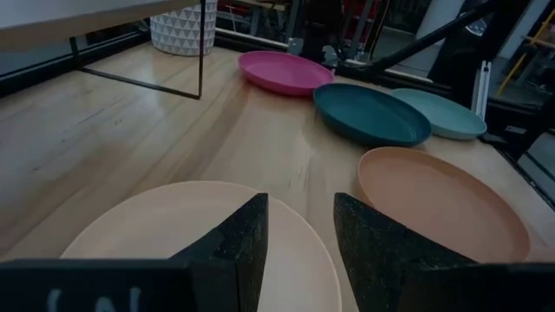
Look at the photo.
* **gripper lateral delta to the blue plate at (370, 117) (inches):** 6 right
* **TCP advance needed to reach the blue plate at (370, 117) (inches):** 15
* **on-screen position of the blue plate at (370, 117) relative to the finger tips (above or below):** above
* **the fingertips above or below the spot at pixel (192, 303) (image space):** above
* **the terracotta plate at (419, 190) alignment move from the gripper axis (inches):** 6 right / 4 down
